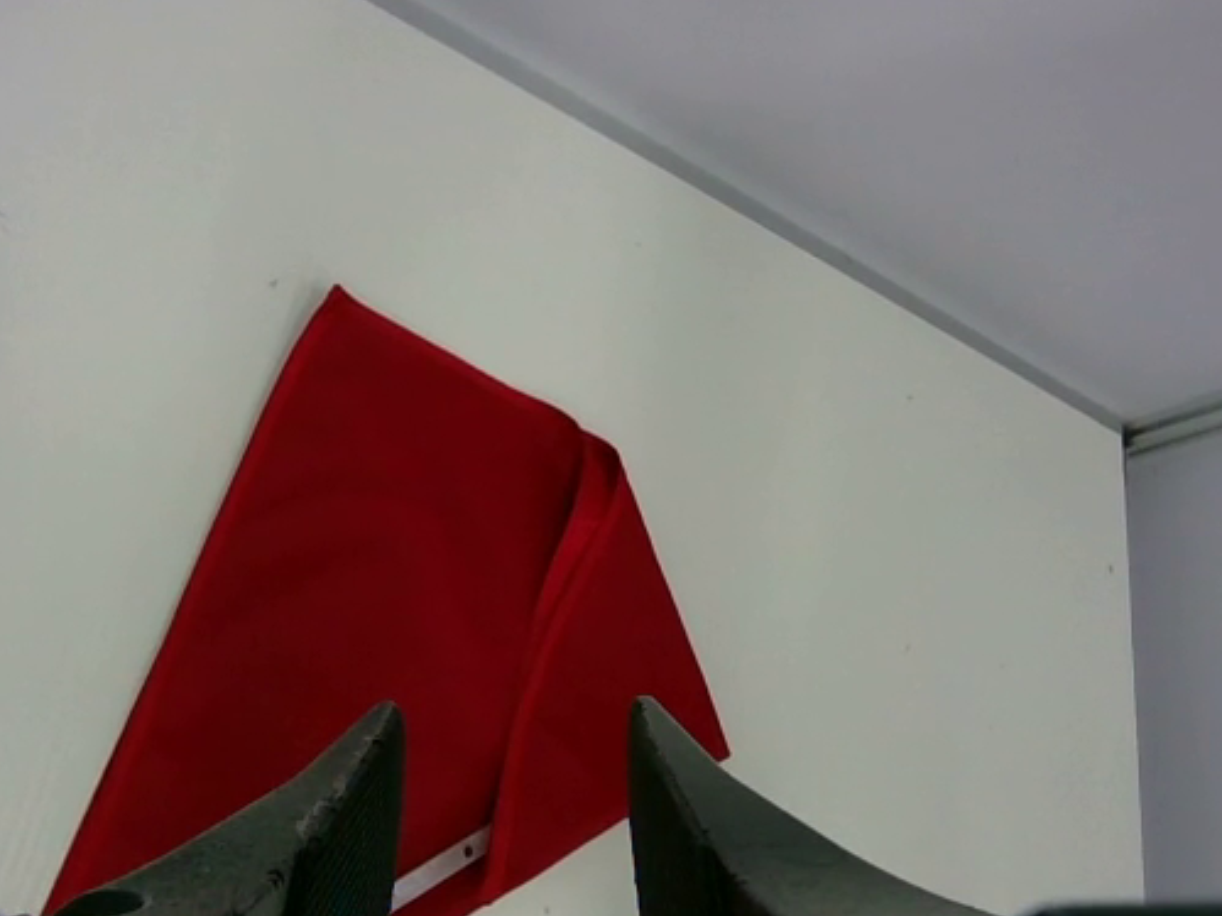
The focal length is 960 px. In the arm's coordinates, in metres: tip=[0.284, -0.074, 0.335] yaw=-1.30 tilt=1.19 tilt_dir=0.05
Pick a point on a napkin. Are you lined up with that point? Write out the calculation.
Napkin: at (407, 576)
Where the gripper would land if lowered vertically: (156, 785)
Error right in the image ≈ 0.114 m
Error up in the image ≈ 0.108 m
Image right, in the arm's axes = (cos(yaw), sin(yaw)) = (cos(-1.30), sin(-1.30)) = (0.267, -0.964)
Image up, in the arm's axes = (-sin(yaw), cos(yaw)) = (0.964, 0.267)
Move = error right × image right + error up × image up = 0.114 × (0.267, -0.964) + 0.108 × (0.964, 0.267) = (0.135, -0.081) m
Goal = tip + move = (0.284, -0.074) + (0.135, -0.081) = (0.419, -0.155) m
Length of the move = √(0.135² + (-0.081)²) = 0.157 m
Lined up (within 0.02 m)? 0.157 ≥ 0.02, so no
